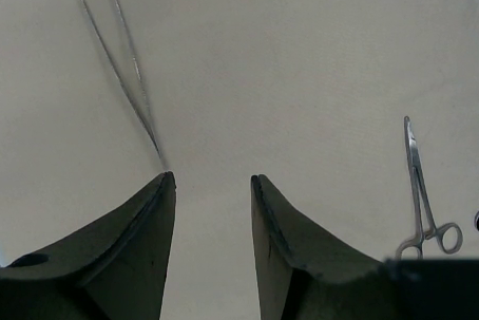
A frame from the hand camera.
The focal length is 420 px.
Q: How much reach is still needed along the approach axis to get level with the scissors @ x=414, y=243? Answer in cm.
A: 7.7cm
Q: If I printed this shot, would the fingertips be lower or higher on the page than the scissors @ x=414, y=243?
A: Higher
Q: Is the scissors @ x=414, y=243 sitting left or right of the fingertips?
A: Right
